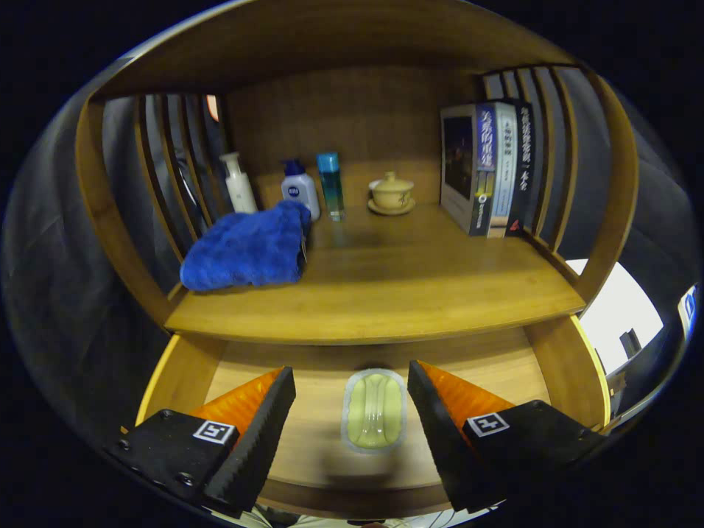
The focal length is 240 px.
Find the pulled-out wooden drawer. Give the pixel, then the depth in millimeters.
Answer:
(240,370), 327 millimeters

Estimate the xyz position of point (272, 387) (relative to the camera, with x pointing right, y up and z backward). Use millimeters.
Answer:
(-42, -74, -106)

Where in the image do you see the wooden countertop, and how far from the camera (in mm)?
(402, 294), 275 mm

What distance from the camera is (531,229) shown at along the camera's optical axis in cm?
32.8

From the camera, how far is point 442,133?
40.8 cm

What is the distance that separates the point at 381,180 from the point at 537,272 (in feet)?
1.158

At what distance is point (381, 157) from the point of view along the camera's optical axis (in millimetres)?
466

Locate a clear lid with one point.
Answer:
(375, 410)

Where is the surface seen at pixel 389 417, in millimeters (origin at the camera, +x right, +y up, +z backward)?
(48, -219, -239)

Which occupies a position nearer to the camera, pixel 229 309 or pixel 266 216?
pixel 229 309

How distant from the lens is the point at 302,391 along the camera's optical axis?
296 mm

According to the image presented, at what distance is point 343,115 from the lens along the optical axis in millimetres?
404

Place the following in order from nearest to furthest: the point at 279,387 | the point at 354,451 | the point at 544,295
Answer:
1. the point at 279,387
2. the point at 354,451
3. the point at 544,295

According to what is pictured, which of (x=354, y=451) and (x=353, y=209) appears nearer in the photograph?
(x=354, y=451)

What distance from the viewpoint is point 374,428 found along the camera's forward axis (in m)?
0.232

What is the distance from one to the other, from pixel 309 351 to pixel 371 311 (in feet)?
0.554

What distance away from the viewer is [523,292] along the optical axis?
24.6cm

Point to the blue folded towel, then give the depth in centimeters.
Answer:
[247, 250], 28.5 centimeters

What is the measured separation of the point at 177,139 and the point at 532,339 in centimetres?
68.3

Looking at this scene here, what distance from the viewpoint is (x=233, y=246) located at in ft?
0.973

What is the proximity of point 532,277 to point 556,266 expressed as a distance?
0.061 metres
